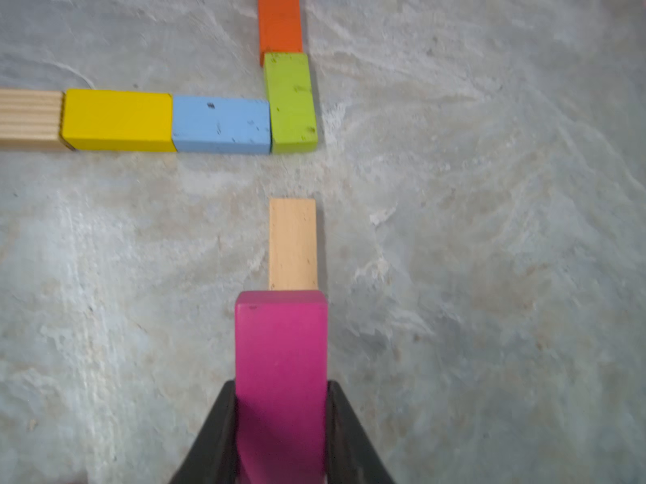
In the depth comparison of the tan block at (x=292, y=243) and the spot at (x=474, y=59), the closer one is the tan block at (x=292, y=243).
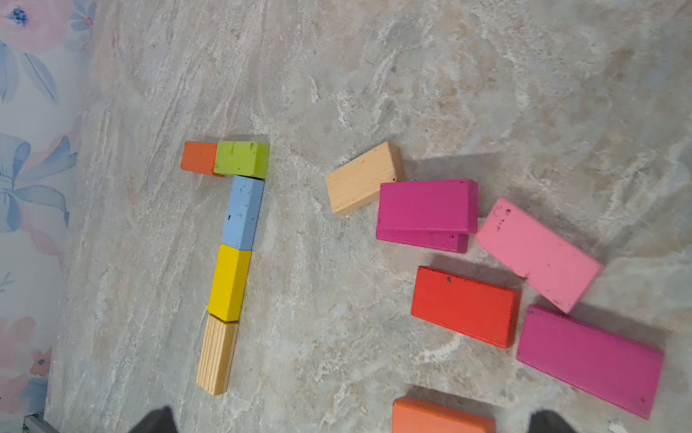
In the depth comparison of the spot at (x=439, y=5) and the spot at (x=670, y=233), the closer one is the spot at (x=670, y=233).
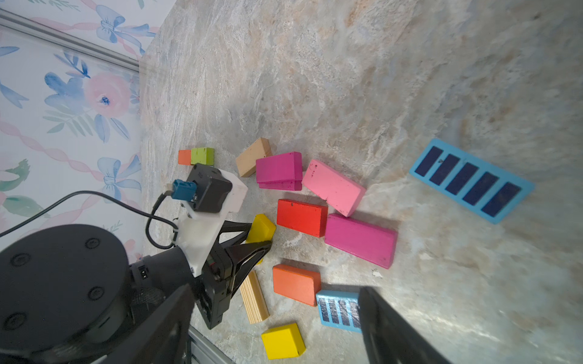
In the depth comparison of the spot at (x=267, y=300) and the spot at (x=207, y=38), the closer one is the spot at (x=267, y=300).
